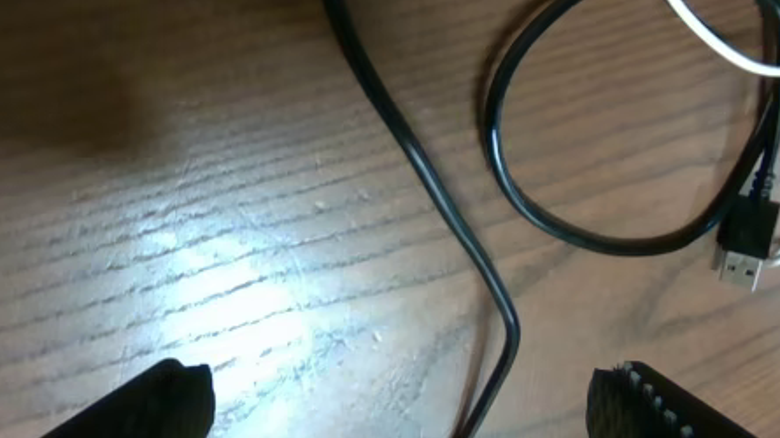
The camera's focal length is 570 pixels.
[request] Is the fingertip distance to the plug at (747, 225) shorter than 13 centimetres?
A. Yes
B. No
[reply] B
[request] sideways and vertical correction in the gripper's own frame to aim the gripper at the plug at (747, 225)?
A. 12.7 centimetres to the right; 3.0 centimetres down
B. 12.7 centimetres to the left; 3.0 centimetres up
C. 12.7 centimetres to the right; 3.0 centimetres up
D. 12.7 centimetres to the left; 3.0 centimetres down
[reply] A
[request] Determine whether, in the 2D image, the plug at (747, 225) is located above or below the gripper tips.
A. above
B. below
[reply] A
